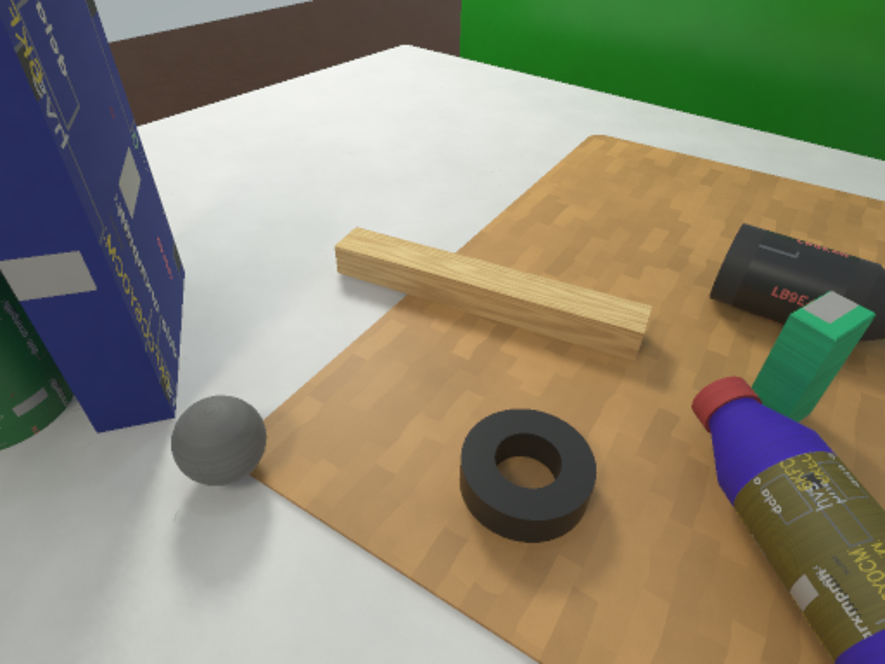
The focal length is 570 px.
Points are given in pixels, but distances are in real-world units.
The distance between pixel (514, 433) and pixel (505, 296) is 109 millimetres.
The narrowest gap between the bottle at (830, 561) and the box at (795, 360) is 8 millimetres.
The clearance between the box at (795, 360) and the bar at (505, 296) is 63 millimetres.
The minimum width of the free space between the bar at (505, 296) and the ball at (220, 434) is 147 millimetres.
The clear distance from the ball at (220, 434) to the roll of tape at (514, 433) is 95 millimetres.
